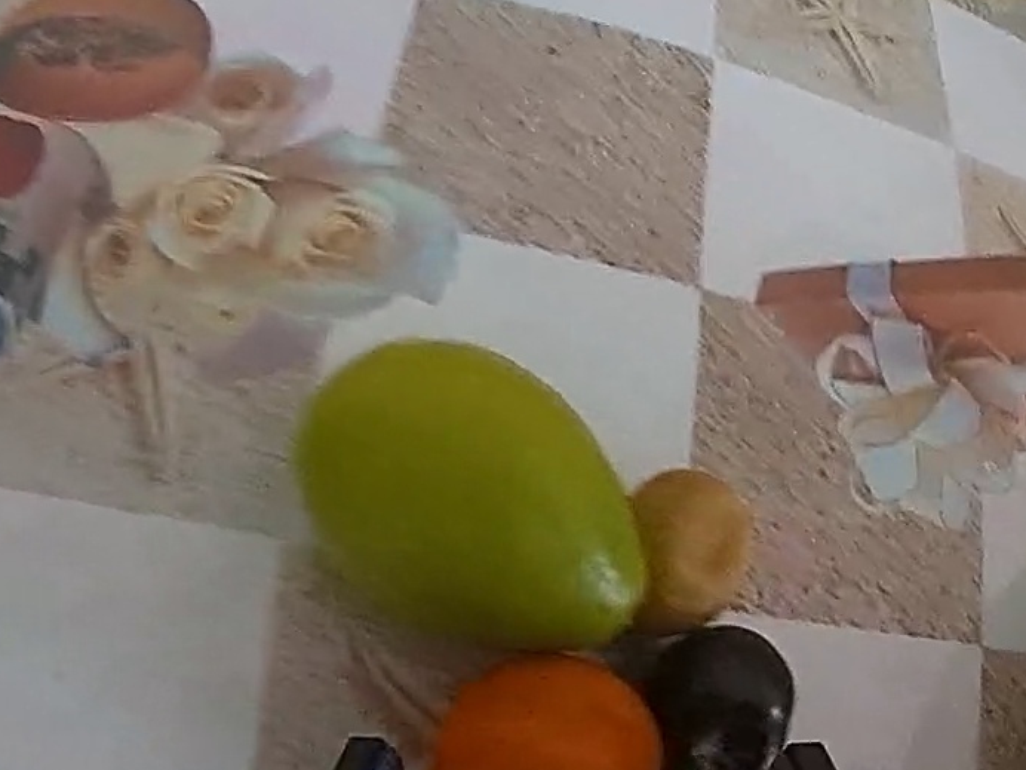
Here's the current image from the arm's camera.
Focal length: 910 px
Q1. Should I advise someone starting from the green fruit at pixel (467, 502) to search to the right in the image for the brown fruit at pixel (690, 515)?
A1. yes

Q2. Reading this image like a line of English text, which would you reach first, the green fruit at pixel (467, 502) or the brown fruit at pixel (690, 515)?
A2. the green fruit

